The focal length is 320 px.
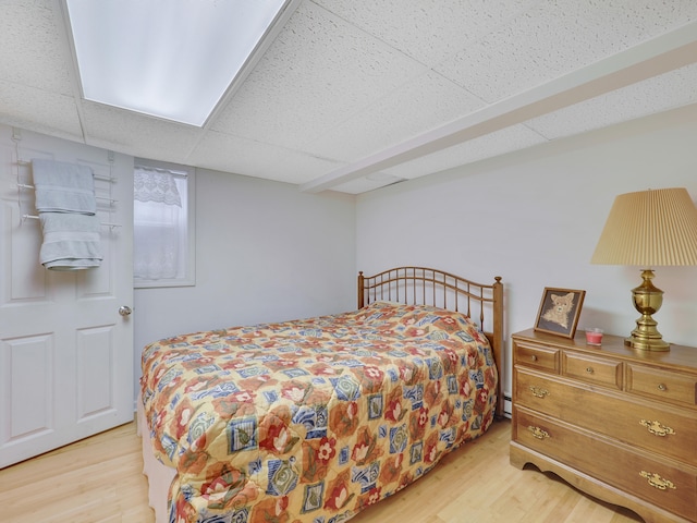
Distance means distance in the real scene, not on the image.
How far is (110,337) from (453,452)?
2556 mm

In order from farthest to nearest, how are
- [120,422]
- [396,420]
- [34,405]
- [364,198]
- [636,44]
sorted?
1. [364,198]
2. [120,422]
3. [34,405]
4. [396,420]
5. [636,44]

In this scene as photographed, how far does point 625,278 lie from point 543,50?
4.88 feet

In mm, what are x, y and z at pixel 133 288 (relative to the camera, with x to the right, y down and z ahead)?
(-1690, 210, 2484)

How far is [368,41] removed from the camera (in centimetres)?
122

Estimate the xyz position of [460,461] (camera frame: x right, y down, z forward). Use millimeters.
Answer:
(707, 1267, 2004)

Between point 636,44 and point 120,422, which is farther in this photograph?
point 120,422

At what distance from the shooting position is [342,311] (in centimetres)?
384

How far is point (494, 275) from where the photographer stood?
8.41 feet

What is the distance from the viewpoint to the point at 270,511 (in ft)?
4.01

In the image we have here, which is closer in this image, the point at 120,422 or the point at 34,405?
the point at 34,405

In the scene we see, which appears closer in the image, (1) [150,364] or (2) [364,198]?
(1) [150,364]

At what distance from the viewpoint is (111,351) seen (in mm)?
2328

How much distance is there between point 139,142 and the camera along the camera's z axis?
2.20 metres

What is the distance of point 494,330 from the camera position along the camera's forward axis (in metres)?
2.45

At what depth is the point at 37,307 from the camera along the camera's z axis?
2016 millimetres

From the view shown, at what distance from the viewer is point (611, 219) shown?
1702mm

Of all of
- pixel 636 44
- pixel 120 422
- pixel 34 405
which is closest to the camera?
pixel 636 44

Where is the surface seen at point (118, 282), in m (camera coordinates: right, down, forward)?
(-1.72, 0.16, 2.36)

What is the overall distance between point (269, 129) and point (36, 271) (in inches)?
68.8

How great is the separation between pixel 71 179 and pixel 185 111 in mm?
962

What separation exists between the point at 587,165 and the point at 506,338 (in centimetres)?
134

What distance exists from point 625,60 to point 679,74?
1.44 ft
